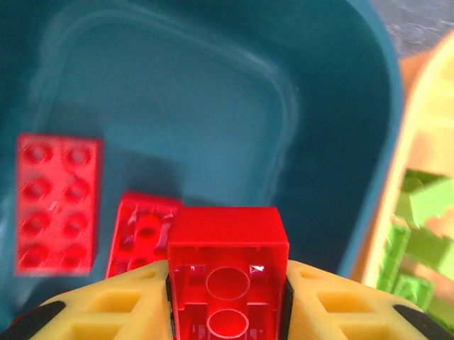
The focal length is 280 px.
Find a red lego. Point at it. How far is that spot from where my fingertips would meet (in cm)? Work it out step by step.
Where the fingertips would meet: pixel (227, 273), depth ~ 9.4 cm
Red lego: pixel (229, 251), depth ~ 7.3 cm
Ahead = object depth - fingertip depth = 7.3 - 9.4 = -2.1 cm
Right of the fingertips ~ 0.0 cm
Down from the fingertips ~ -1.3 cm
Distance = sqrt(ahead**2 + right**2 + down**2) = sqrt((-2.1)**2 + 0.0**2 + (-1.3)**2) = 2.5 cm
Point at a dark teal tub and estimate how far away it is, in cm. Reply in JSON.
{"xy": [221, 102], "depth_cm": 15.4}
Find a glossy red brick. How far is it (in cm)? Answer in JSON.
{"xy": [145, 215], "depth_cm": 13.3}
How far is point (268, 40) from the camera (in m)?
0.140
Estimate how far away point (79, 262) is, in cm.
13.1
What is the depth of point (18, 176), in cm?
12.0
